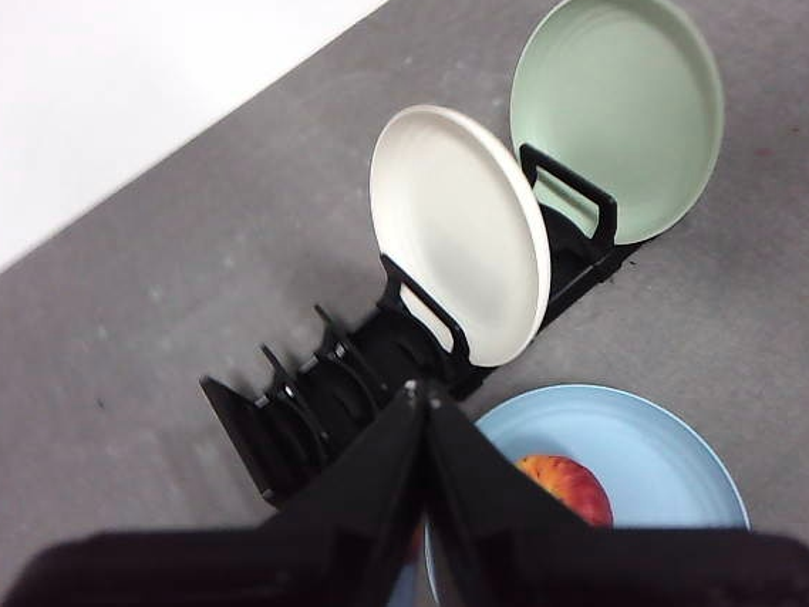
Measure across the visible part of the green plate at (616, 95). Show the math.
Real span ~ 18.4 cm
Opposite edges: (538, 24), (707, 181)
Span in pixels = sqrt((707 - 538)**2 + (181 - 24)**2) = 231 px
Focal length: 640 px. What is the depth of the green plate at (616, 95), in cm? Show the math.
Distance from the camera = focal length * real span / span in pixels = 640 * 18.4 / 231 = 51.0 cm
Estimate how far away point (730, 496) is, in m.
0.410
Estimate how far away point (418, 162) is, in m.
0.500
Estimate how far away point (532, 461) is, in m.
0.455
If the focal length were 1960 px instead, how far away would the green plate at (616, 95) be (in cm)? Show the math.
Distance from the camera = focal length * real span / span in pixels = 1960 * 18.4 / 231 = 156.1 cm
